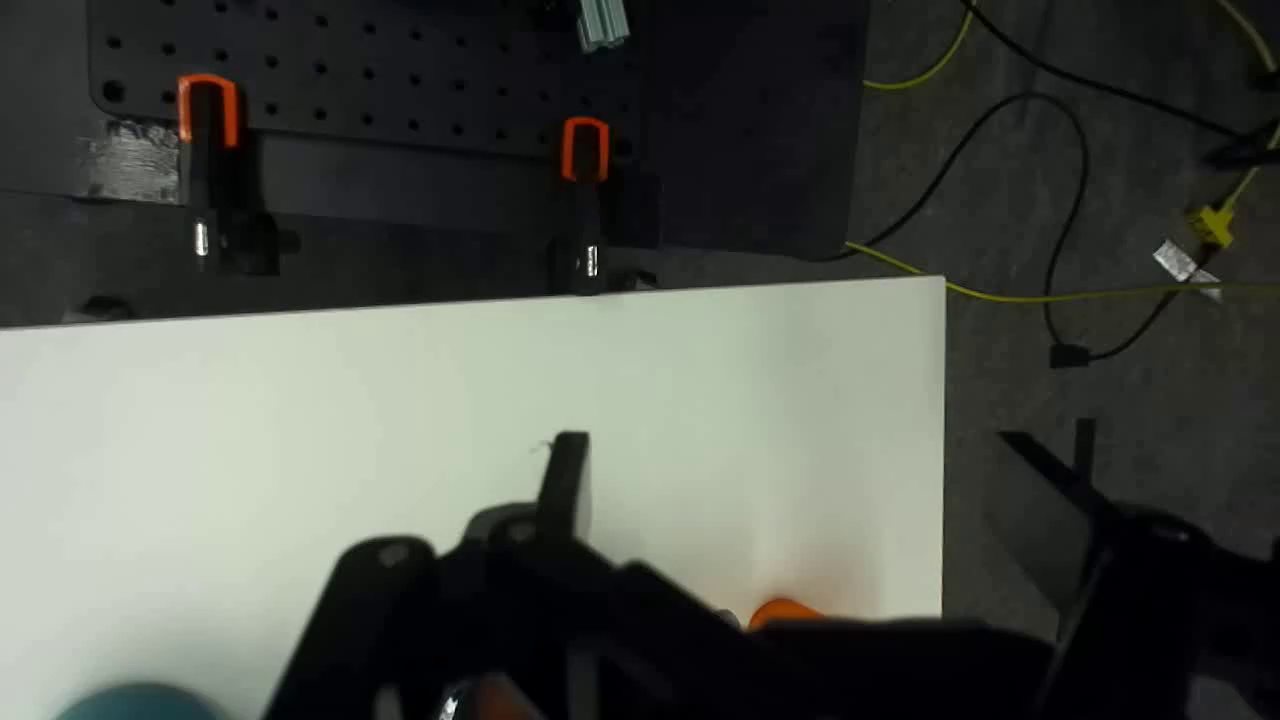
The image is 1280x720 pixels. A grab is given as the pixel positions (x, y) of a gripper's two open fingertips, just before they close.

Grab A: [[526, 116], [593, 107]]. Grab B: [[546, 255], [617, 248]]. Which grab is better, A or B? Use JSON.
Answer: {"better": "B", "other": "slips"}

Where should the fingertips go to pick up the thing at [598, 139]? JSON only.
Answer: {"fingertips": [[553, 206], [613, 211]]}

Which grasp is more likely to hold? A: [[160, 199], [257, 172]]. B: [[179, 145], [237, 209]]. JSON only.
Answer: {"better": "A", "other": "too_narrow"}

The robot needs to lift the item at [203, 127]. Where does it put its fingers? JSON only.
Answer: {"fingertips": [[165, 173], [251, 181]]}

